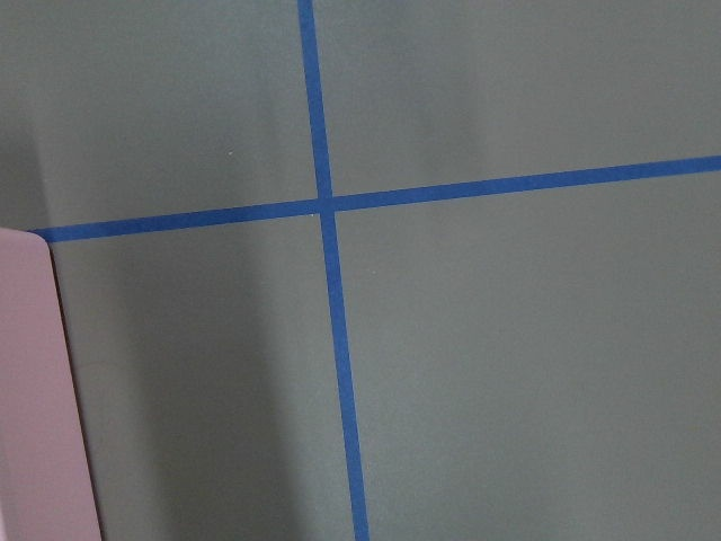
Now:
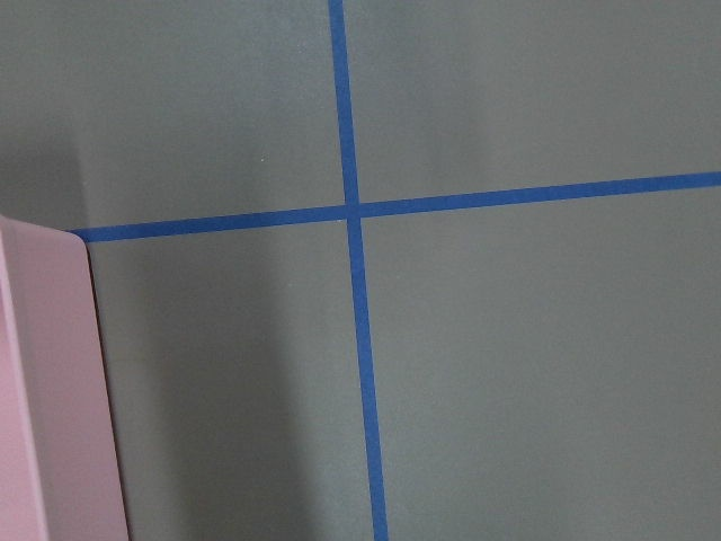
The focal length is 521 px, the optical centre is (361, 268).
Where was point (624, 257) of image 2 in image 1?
[607, 247]
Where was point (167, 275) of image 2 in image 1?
[134, 275]
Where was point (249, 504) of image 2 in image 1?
[226, 508]
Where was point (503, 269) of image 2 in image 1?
[482, 262]
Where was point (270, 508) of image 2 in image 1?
[248, 512]
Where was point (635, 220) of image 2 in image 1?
[619, 209]
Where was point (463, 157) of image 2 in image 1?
[440, 146]
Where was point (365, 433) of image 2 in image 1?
[344, 433]
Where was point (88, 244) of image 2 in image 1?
[51, 244]
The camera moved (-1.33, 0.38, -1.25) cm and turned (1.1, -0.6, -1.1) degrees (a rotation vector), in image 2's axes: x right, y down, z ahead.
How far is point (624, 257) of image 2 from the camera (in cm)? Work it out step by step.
In image 1: (607, 247)
Lens distortion: small
Corrected for the turn = (607, 247) rotated by (-1.1, 0.6, 1.1) degrees = (614, 262)
Parallax in x = 614 - 624 = -10 px
Pixels from centre = 614 - 361 = 253 px
Depth = (focal length * move right - pixels from centre * move ahead) / parallax = (521 * (-1.33) - 253 * (-1.25)) / (-10) = (-692.93 - (-316.25)) / (-10) = -376.68 / (-10) = 37.7 cm
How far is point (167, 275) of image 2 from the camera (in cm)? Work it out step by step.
In image 1: (134, 275)
Lens distortion: small
Corrected for the turn = (134, 275) rotated by (-1.1, 0.6, 1.1) degrees = (140, 281)
Parallax in x = 140 - 167 = -27 px
Pixels from centre = 140 - 361 = -221 px
Depth = (focal length * move right - pixels from centre * move ahead) / parallax = (521 * (-1.33) - (-221) * (-1.25)) / (-27) = (-692.93 - 276.25) / (-27) = -969.18 / (-27) = 35.9 cm
